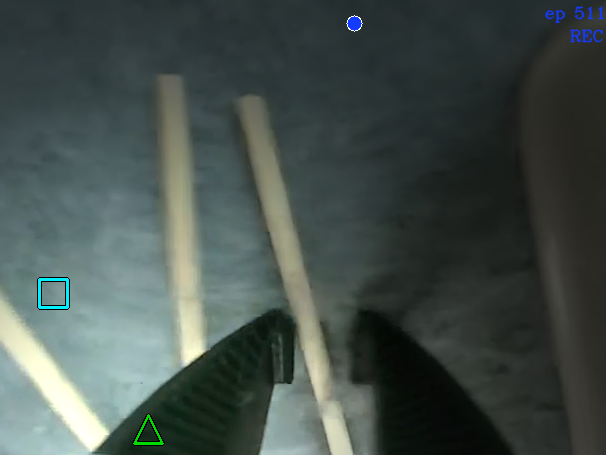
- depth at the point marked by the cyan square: 11.3 centimeters
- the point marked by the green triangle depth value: 8.4 centimeters
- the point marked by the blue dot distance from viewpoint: 8.9 centimeters
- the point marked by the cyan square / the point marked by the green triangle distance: 4.7 centimeters
